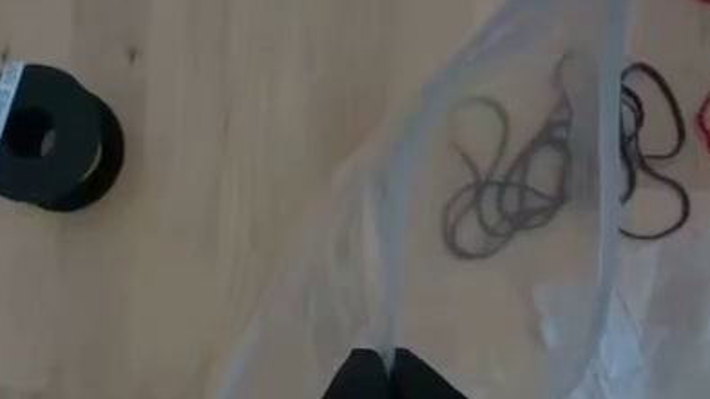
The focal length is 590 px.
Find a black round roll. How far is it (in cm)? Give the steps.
Location: (44, 129)
Edges: (13, 200), (74, 78)
Size in the image = √((74 − 13)² + (200 − 78)²) = 136 px
Physical size ≈ 6.5 cm
Depth = focal length × physical size ÷ size in the image = 590 × 6.5 ÷ 136 = 28.2 cm
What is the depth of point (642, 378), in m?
0.300
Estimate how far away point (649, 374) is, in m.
0.300
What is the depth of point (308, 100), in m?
0.312
